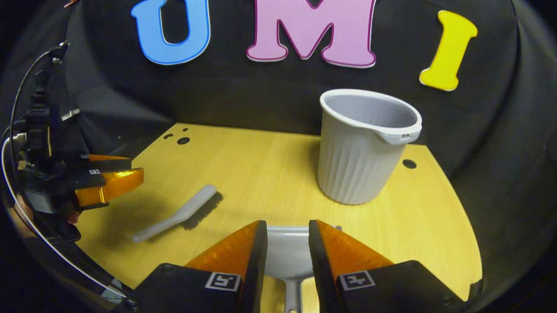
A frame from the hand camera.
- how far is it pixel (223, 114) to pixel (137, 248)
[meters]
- 0.558 m
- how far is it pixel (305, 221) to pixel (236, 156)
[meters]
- 0.312 m
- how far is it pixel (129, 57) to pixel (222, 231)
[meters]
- 0.733 m
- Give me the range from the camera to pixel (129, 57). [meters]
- 0.484 m
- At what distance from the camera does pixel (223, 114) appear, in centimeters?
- 67.1 cm
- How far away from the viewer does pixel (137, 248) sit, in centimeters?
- 32.0 cm
